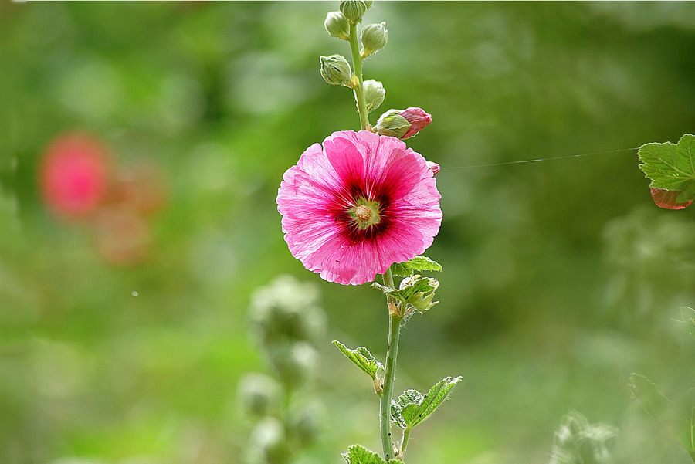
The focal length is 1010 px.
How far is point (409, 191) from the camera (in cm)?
58.2
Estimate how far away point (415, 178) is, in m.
0.573
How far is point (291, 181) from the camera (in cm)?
59.5
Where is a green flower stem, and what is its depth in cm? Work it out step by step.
Pixel: (388, 374)
Edges: (385, 458), (390, 269)
Size in pixels = √((390 − 385)² + (458 − 269)²) = 189 px
Real size ≈ 10.0 cm
Depth = focal length × real size ÷ size in pixels = 1010 × 10.0 ÷ 189 = 53.4 cm
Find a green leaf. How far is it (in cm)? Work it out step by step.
Pixel: (421, 403)
Edges: (393, 421), (460, 377)
Size in pixels = √((460 − 393)² + (421 − 377)²) = 80 px
Real size ≈ 4.4 cm
Depth = focal length × real size ÷ size in pixels = 1010 × 4.4 ÷ 80 = 55.5 cm
